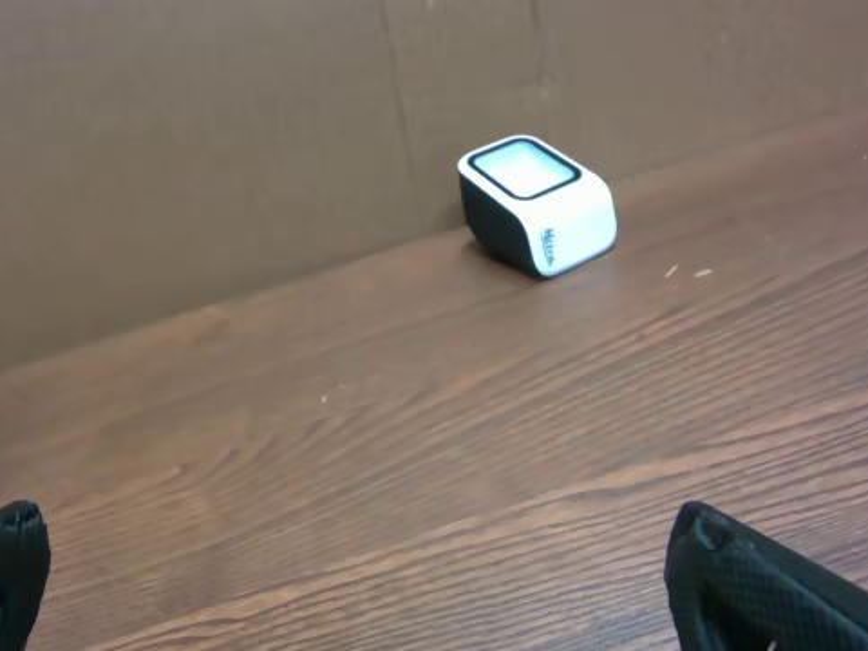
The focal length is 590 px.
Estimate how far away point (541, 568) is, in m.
0.269
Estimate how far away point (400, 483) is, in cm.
33.5
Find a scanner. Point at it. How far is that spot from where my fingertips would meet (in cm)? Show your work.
Where the fingertips would meet: pixel (343, 534), depth ≈ 9.5 cm
Scanner: pixel (539, 203), depth ≈ 47.1 cm
Ahead = object depth − fingertip depth = 47.1 − 9.5 = 37.6 cm
Right of the fingertips ≈ 15.4 cm
Down from the fingertips ≈ -13.2 cm
Distance = √(ahead² + right² + down²) = √(37.6² + 15.4² + (-13.2)²) = 42.7 cm
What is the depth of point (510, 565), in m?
0.274
